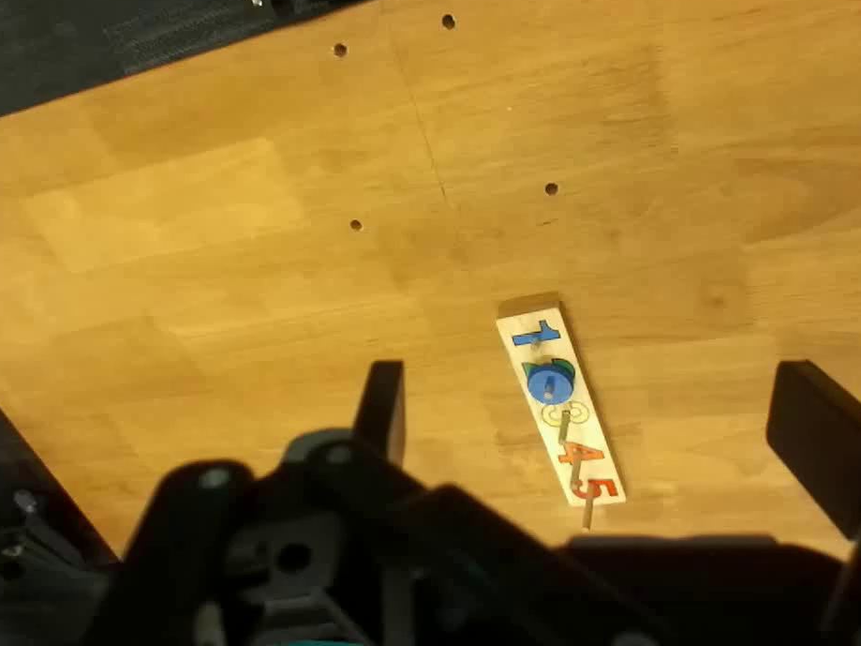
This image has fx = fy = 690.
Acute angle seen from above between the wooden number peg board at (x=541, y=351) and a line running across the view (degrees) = 67
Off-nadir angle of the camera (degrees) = 38
